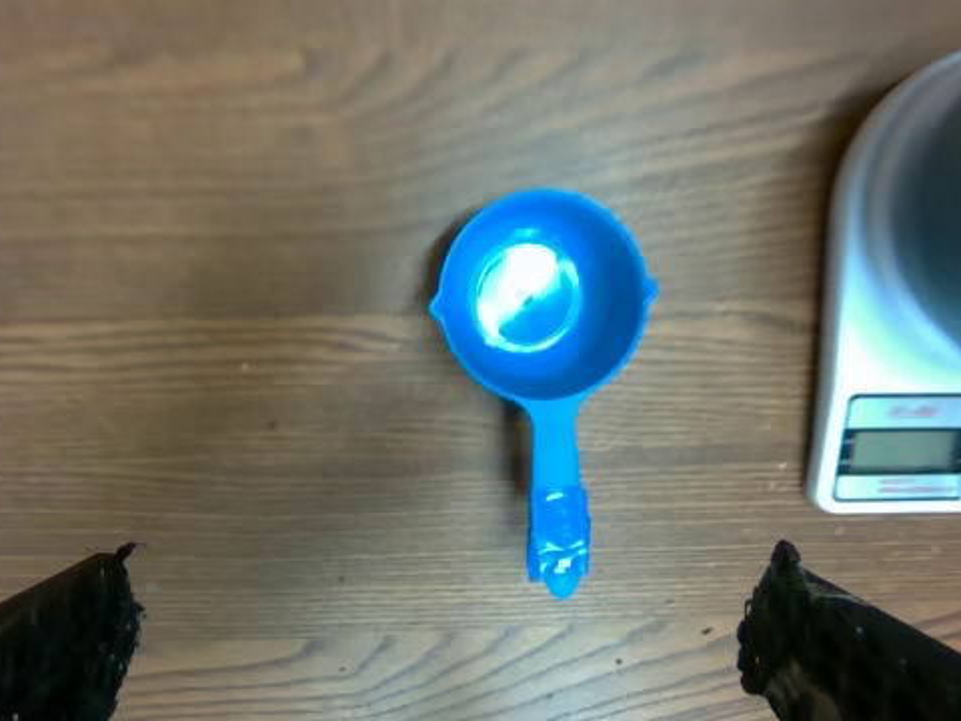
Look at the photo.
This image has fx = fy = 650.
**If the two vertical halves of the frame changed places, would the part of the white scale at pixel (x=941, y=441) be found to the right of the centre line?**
No.

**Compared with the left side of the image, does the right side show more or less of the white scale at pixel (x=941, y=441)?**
More.

